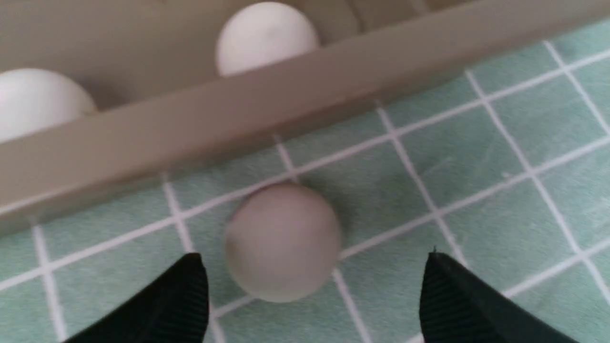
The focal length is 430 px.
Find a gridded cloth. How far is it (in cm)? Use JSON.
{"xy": [464, 170], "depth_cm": 18.4}
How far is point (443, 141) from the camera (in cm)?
18.8
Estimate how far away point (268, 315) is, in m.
0.15
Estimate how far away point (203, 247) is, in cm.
16.1
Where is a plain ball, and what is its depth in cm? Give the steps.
Pixel: (282, 236)
Edge pixels: (283, 183), (283, 302)
Size in pixels = 302 - 183 = 119 px
True size ≈ 3.9 cm
Distance = focal length · true size / size in pixels = 430 · 3.9 / 119 = 14.1 cm
